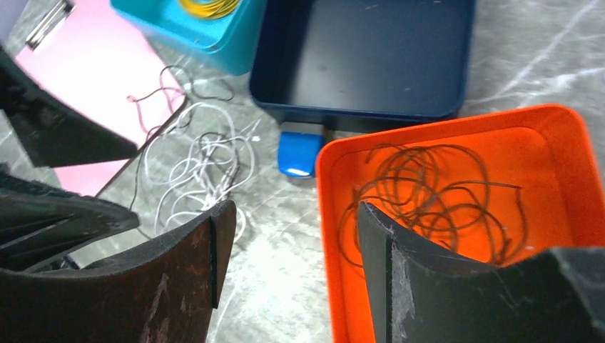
The orange tray seen at (327, 215): left or right of the hand?
Answer:
right
If I'm looking through this camera, how far away is the orange tray seen at (327, 215)?
Answer:
roughly 25.9cm
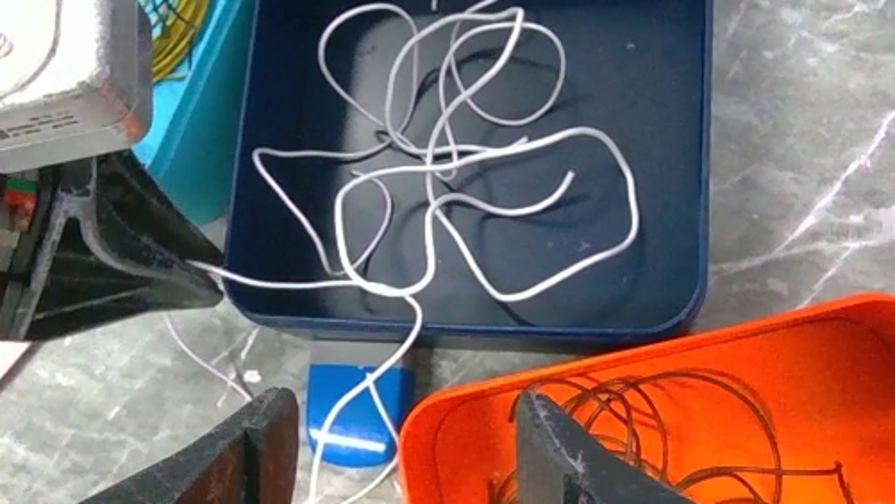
The navy tray seen at (674, 67): left or right of the hand?
Answer:
right
If I'm looking through this camera, how far away is the navy tray seen at (674, 67)?
Answer:
roughly 33.2cm
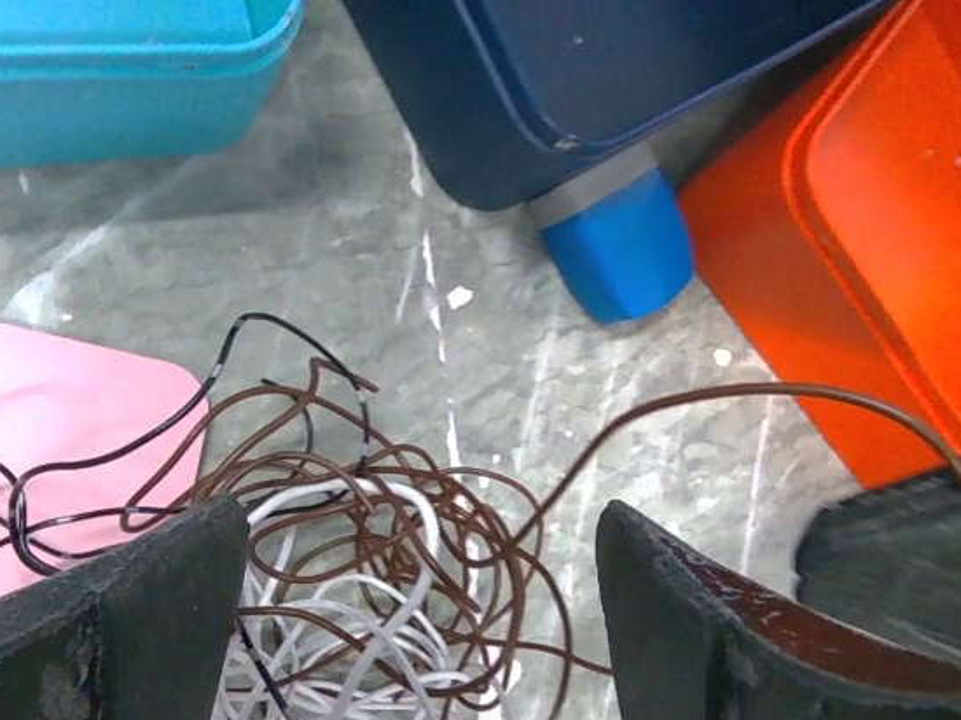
The blue block seen at (614, 236): left or right of the hand?
Answer:
right
If I'm looking through this camera, how far away is the blue block seen at (614, 236)?
Answer:
roughly 24.2cm
